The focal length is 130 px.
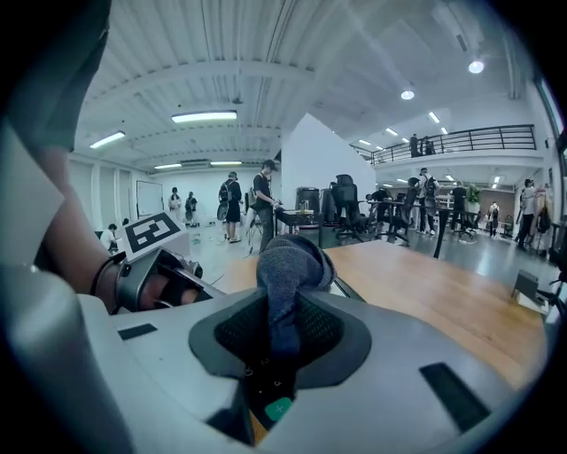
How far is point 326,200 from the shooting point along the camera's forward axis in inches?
136.19

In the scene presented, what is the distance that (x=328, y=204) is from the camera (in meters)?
3.430

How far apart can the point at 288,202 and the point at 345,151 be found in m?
2.631

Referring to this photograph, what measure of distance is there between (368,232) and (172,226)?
3.255m

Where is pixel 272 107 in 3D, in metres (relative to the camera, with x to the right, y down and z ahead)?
(-0.212, -2.337, 2.184)

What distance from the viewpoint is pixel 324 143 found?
3393mm

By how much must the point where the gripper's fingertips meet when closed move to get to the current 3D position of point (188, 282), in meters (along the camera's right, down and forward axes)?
(-0.076, -0.002, -0.009)

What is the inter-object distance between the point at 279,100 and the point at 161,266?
9.879 feet

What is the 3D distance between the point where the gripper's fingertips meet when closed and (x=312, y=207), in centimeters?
329.3

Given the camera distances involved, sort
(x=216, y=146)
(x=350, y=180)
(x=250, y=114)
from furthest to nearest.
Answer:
(x=216, y=146) → (x=250, y=114) → (x=350, y=180)

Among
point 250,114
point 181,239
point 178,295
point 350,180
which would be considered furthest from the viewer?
point 250,114

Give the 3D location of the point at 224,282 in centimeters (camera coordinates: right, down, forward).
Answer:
(-20.2, 20.2, 42.0)

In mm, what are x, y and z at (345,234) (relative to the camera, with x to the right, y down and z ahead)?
(1164, 194, 2334)

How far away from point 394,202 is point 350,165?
7.559 ft

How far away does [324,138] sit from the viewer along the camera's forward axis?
3.384 metres

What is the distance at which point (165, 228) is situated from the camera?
0.119 metres

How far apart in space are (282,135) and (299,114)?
1016mm

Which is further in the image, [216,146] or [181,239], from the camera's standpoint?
[216,146]

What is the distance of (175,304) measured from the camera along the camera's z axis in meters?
0.086

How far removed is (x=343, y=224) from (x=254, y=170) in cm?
442.3

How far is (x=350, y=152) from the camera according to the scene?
12.648 feet

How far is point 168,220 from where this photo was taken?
0.431ft

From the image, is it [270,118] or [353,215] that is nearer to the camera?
[353,215]

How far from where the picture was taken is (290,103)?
6.769 feet

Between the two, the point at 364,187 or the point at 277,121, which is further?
the point at 364,187

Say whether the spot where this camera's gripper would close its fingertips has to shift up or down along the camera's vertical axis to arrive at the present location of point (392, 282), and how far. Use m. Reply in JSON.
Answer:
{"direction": "down", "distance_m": 0.152}

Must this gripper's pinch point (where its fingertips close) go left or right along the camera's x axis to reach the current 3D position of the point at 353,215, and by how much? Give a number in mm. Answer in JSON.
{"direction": "right", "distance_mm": 1071}
